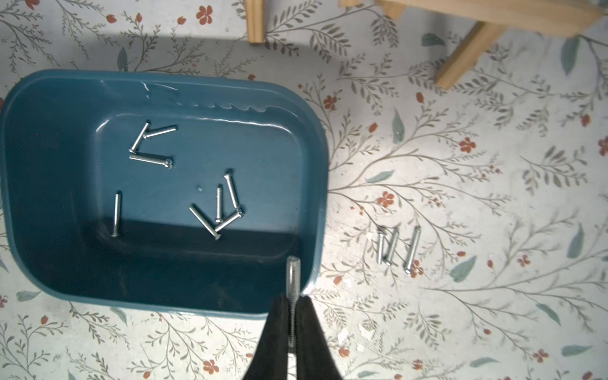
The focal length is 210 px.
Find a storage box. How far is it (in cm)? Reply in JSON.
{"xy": [164, 260], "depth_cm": 22.6}
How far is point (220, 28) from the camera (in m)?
0.210
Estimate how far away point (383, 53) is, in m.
0.205
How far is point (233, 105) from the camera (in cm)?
19.4
